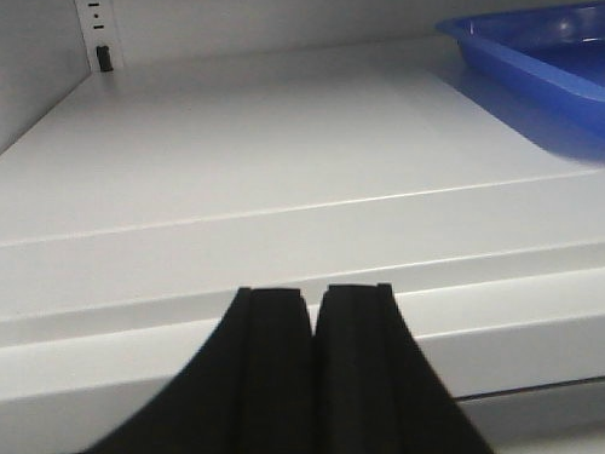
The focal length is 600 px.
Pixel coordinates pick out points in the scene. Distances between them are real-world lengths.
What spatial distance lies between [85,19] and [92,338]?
0.429m

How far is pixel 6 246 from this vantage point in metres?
0.245

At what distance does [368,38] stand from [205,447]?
0.551m

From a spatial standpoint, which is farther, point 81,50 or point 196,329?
point 81,50

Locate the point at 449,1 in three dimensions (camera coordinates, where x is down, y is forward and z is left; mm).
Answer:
(-219, 566, -143)

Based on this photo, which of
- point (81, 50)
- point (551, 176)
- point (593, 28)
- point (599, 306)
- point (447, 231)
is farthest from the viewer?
point (81, 50)

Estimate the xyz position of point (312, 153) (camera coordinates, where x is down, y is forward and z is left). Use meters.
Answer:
(-0.038, 0.308, -0.005)

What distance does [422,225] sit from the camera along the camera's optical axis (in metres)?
0.227

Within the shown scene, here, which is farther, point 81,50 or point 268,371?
point 81,50

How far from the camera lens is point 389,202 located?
24.7 cm

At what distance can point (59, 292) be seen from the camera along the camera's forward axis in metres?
0.210

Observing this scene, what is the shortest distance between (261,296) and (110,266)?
12.9 centimetres

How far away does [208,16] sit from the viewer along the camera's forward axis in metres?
0.551

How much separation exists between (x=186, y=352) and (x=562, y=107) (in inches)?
8.61

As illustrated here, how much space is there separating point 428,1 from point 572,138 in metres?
0.331

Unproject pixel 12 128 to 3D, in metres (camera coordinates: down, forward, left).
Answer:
(-0.062, 0.375, 0.181)

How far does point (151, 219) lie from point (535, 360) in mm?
157

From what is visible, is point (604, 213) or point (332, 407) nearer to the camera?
point (332, 407)

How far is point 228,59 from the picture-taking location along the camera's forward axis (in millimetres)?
556

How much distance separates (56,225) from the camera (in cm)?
25.8

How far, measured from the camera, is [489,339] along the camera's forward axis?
183 millimetres

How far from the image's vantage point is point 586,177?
0.249m

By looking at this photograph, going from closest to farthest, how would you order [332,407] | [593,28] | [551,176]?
1. [332,407]
2. [551,176]
3. [593,28]
